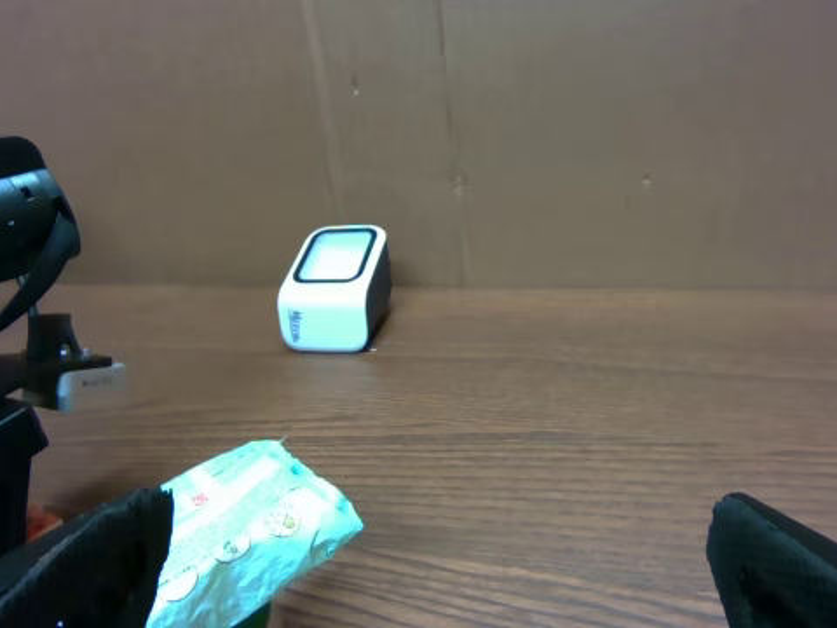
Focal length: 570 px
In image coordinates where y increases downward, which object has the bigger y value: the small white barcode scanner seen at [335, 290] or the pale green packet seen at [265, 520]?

the pale green packet

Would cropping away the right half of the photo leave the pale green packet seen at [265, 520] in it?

yes

